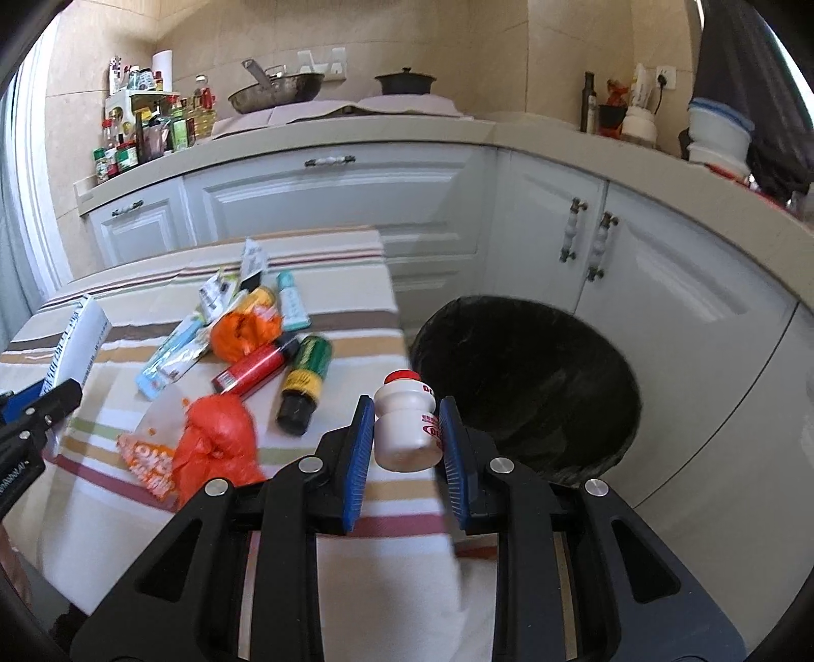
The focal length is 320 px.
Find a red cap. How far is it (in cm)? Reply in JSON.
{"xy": [402, 376], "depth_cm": 12.9}
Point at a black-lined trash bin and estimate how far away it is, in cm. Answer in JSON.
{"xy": [529, 386], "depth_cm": 43.7}
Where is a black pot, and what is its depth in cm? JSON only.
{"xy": [404, 82], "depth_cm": 73.1}
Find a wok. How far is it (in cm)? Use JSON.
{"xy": [277, 91], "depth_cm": 63.2}
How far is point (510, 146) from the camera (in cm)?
59.1
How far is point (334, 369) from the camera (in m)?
0.211
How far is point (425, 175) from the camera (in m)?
0.700
